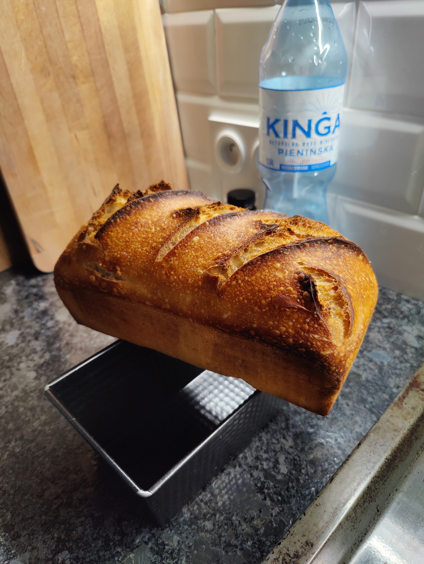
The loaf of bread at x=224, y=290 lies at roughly 12.9 inches from the camera.
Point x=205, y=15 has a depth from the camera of 20.1 inches.
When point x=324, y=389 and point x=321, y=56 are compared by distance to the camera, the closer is point x=324, y=389.
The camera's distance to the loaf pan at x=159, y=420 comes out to 15.1 inches.
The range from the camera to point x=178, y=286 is 13.5 inches.
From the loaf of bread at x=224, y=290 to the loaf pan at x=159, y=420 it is 5.0 inches.
